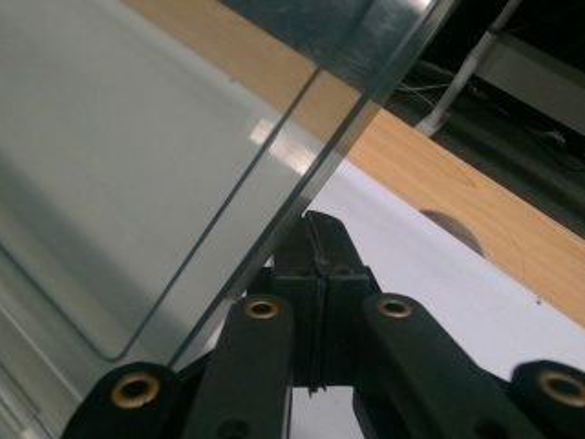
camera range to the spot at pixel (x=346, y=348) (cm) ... 8
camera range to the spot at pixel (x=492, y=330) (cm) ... 18
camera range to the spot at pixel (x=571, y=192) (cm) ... 153
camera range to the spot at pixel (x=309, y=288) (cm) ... 8
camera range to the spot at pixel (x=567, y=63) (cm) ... 141
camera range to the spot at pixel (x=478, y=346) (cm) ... 17
